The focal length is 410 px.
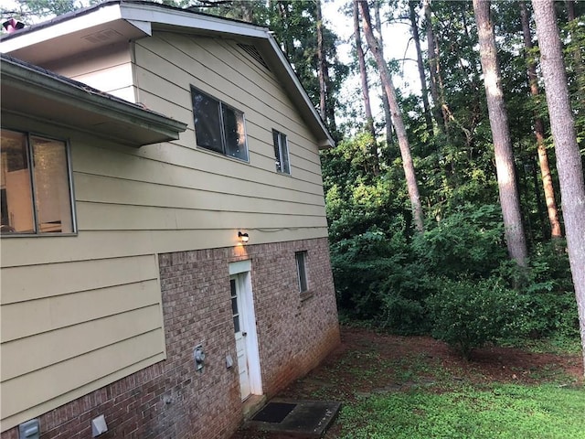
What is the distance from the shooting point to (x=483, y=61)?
12.7 metres

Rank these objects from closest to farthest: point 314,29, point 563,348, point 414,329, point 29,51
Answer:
point 29,51
point 563,348
point 414,329
point 314,29

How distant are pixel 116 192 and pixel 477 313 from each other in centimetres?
774

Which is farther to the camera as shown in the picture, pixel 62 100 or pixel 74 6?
pixel 74 6

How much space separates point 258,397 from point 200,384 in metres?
1.70

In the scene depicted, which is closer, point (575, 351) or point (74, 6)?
point (575, 351)

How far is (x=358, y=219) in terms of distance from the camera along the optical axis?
51.0 feet

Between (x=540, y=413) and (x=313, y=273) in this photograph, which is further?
(x=313, y=273)

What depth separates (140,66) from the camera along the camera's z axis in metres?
4.67

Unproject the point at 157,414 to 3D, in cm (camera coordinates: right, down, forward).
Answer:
(-137, 199, 420)

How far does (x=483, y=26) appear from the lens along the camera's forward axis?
485 inches

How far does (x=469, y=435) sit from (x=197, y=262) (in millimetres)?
4175

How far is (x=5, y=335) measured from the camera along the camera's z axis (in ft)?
9.22

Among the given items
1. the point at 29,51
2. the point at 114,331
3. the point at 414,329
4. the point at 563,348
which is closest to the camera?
the point at 114,331

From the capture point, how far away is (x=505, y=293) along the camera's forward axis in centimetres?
952

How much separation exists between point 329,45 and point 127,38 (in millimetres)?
23194

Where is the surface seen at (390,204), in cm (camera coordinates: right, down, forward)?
(403, -62, 1686)

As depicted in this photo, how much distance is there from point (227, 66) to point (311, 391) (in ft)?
18.7

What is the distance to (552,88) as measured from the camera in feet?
28.3

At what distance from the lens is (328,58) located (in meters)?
26.4

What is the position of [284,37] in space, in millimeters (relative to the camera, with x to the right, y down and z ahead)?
(-433, -10120, 22953)

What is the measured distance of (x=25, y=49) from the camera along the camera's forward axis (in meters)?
4.50

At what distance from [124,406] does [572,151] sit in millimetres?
9240
